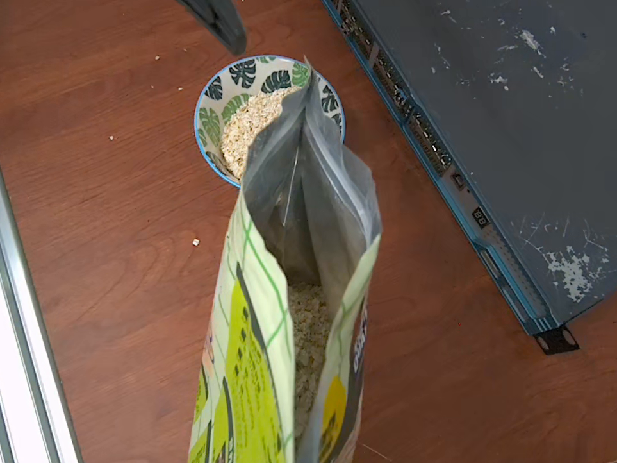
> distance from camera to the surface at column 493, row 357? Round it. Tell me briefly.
About 14 inches from the camera.
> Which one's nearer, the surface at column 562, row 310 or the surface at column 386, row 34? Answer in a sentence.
It looks like the surface at column 562, row 310 is nearer.
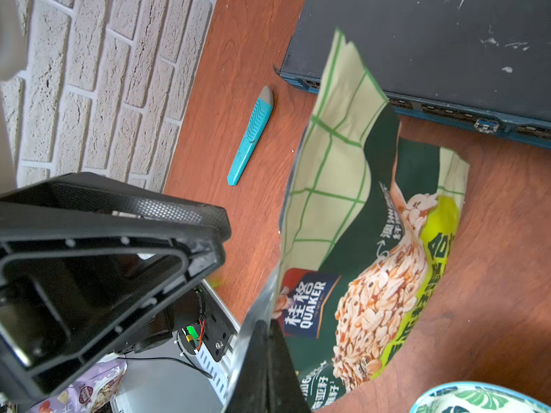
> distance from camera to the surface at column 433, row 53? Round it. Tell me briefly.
About 8 inches from the camera.
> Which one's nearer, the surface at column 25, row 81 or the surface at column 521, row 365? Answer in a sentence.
It looks like the surface at column 521, row 365 is nearer.
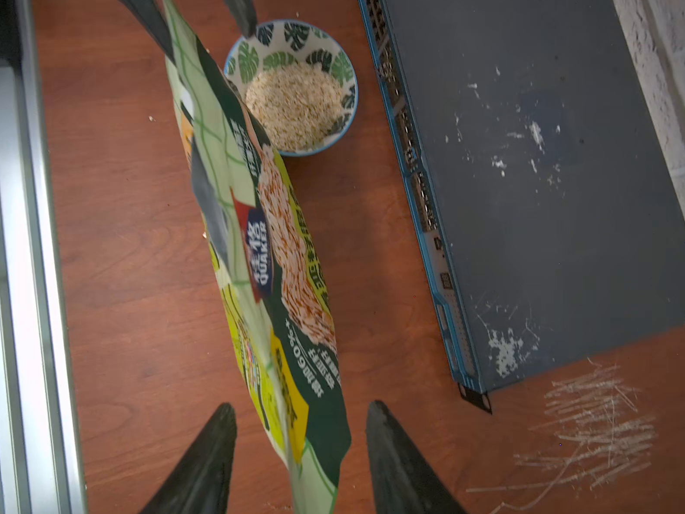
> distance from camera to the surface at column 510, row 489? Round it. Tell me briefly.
About 13 inches from the camera.
